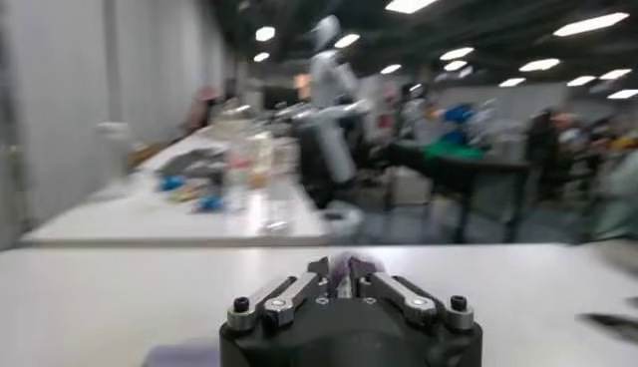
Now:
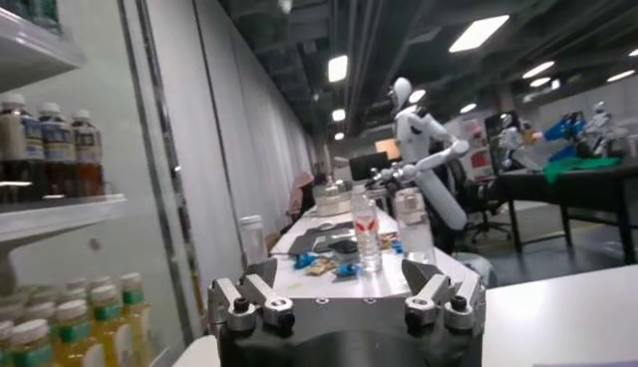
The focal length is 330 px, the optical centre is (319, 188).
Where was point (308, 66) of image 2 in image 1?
out of view
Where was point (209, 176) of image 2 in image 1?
[87, 58]
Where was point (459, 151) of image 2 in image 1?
[361, 110]
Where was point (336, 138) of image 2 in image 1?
[255, 59]
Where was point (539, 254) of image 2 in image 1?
[402, 216]
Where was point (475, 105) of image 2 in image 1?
[399, 67]
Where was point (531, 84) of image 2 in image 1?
[446, 66]
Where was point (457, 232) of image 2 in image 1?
[337, 184]
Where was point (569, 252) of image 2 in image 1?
[424, 219]
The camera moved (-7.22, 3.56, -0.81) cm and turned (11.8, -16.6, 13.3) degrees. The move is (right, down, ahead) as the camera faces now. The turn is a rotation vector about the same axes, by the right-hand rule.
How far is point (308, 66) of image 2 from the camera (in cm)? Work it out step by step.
In image 1: out of view, so can't triangulate
Estimated depth ≈ 661.5 cm
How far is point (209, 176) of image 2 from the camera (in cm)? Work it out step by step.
In image 1: (87, 58)
Lens distortion: small
Without the rotation = (87, 58) rotated by (-11.8, 16.6, -13.3) degrees = (202, 180)
Shift in x = 202 - 209 = -7 px, too small to triangulate
Estimated depth ≈ 268.8 cm
